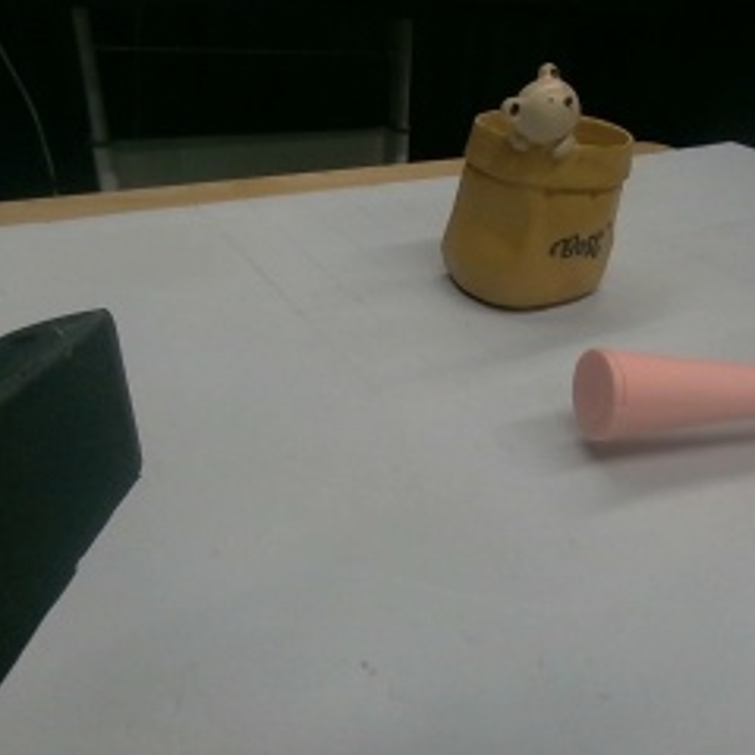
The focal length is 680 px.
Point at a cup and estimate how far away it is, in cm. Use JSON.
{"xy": [536, 221], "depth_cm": 29.7}
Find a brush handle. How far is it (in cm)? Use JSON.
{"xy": [693, 391], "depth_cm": 22.3}
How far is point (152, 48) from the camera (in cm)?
145.3
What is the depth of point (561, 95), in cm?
26.8
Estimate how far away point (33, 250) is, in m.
0.330
